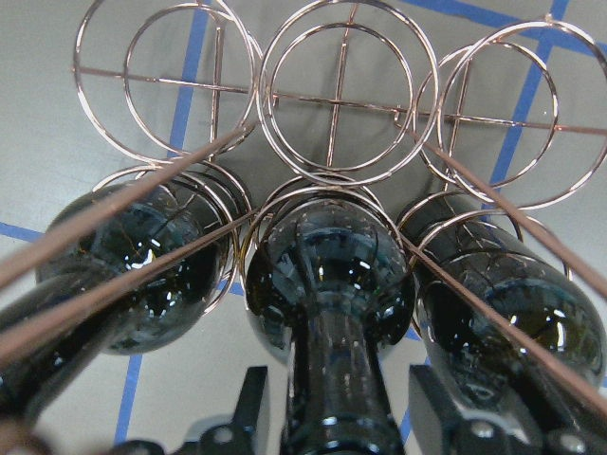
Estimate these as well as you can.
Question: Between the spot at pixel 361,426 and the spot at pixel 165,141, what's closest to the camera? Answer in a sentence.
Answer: The spot at pixel 361,426 is nearer.

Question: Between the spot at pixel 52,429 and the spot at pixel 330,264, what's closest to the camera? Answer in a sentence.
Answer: The spot at pixel 330,264 is nearer.

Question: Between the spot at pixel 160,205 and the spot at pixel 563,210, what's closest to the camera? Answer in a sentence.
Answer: The spot at pixel 160,205 is nearer.

